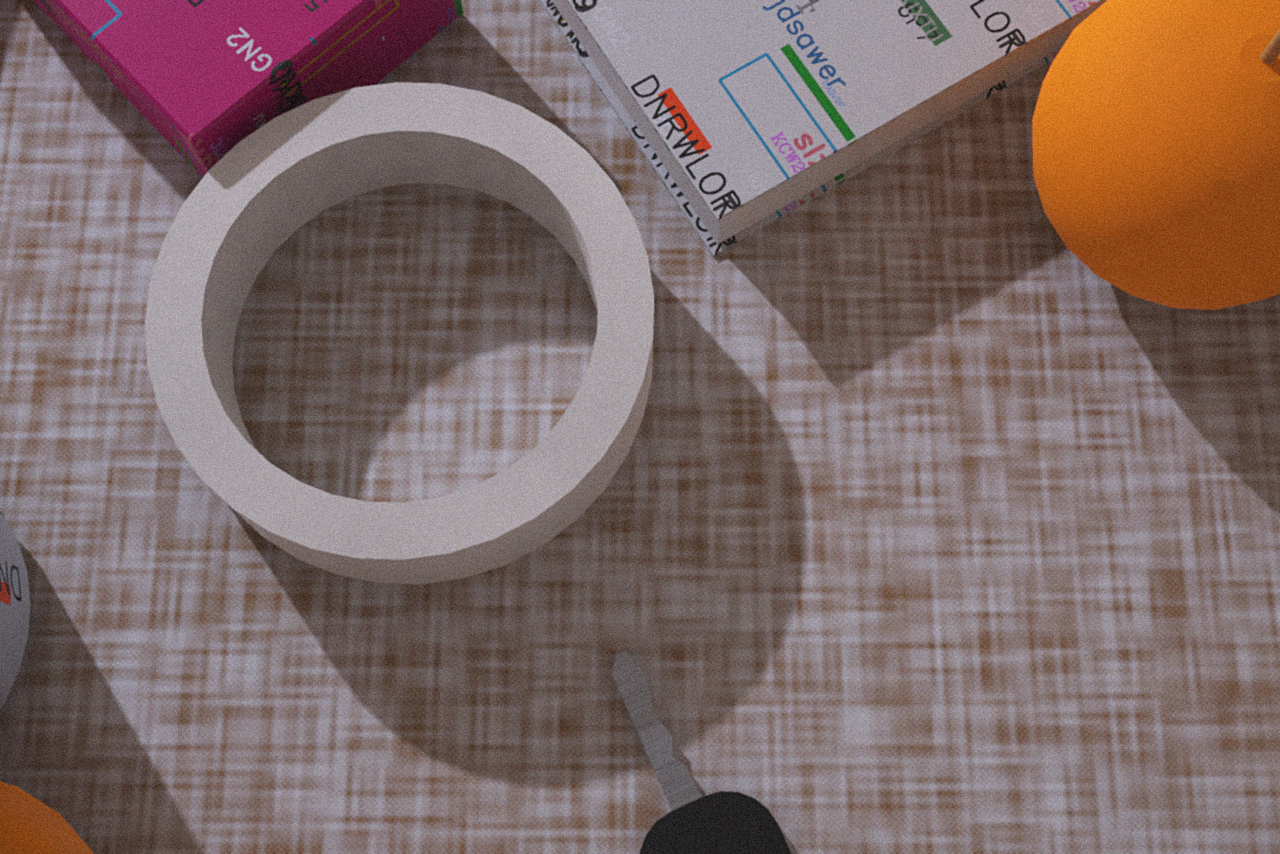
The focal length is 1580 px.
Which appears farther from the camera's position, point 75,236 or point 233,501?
point 75,236

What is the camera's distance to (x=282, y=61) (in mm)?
311

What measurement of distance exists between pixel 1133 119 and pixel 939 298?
61 millimetres

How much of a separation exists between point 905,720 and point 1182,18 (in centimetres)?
13.9

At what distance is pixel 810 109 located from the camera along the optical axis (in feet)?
1.047

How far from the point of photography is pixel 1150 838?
0.297 m

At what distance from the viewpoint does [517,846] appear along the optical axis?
29.7cm

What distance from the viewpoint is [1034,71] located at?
0.343 meters

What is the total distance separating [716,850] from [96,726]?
4.77 inches

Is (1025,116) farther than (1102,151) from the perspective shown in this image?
Yes

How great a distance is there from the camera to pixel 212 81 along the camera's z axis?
30.9cm

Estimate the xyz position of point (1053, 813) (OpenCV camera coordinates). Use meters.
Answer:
(0.078, 0.073, 0.299)

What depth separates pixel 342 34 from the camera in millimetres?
317

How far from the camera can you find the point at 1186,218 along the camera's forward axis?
0.281m

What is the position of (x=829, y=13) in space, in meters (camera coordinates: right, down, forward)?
(0.039, -0.085, 0.325)

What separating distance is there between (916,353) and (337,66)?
133 mm

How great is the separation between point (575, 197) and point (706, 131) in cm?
3.1

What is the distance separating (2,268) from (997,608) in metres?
0.216

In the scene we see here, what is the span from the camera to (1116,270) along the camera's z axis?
30.0cm

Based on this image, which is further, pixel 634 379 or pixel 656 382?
pixel 656 382

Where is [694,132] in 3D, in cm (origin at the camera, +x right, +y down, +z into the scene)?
(1.1, -5.9, 31.8)
